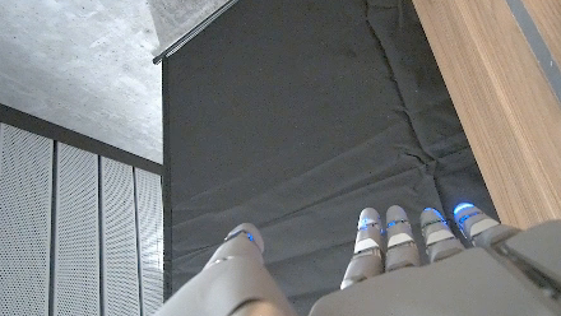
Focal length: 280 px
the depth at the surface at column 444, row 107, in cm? Approximately 56.3 cm.
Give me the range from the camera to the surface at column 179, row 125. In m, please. Approximately 1.091 m.
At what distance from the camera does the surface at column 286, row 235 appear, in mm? Approximately 705 mm.
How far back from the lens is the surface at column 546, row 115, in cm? Approximately 22.5 cm.
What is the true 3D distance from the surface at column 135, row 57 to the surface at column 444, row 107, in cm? Approximately 130.0 cm.
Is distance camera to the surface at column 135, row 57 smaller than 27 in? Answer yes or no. No.
